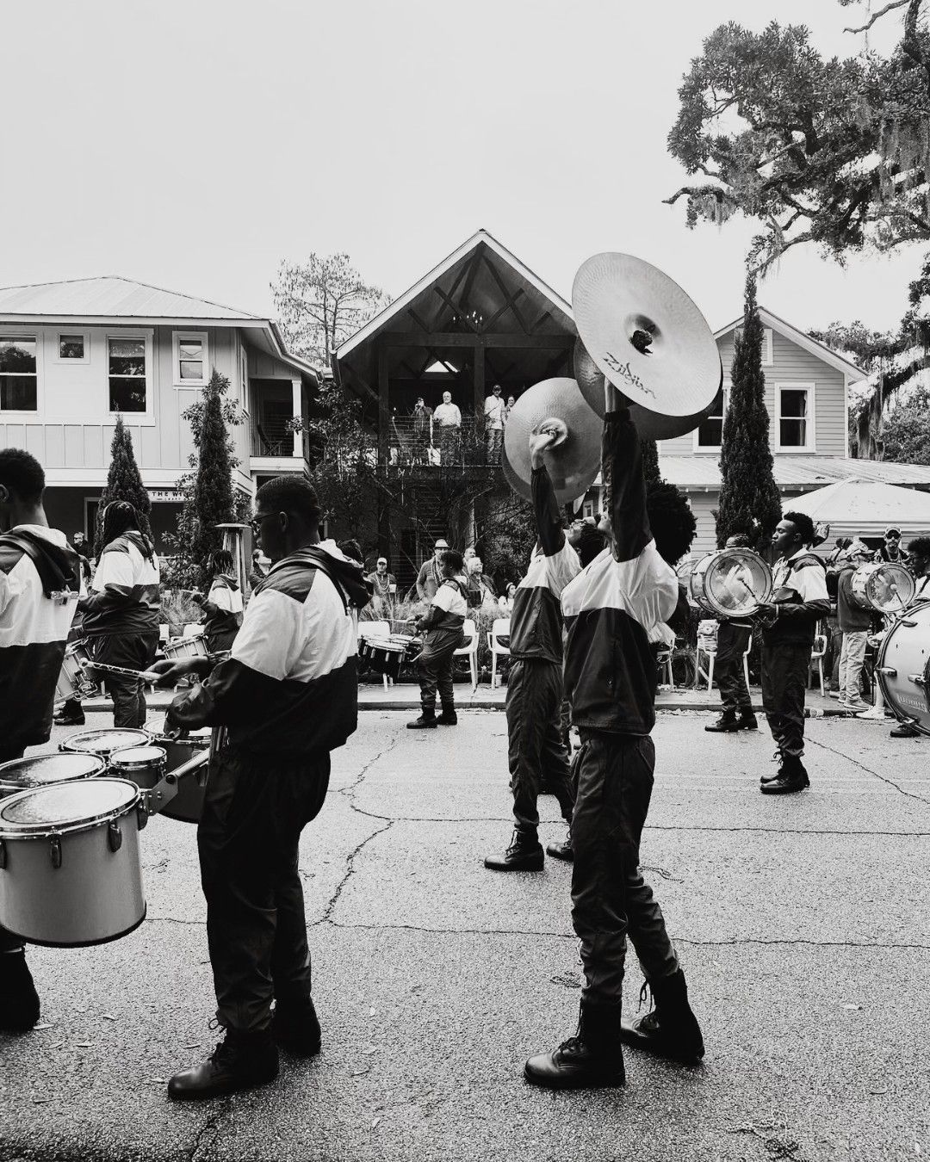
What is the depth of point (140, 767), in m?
3.176
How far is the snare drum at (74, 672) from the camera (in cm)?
586.3
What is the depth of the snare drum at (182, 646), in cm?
437.5
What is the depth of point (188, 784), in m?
3.309
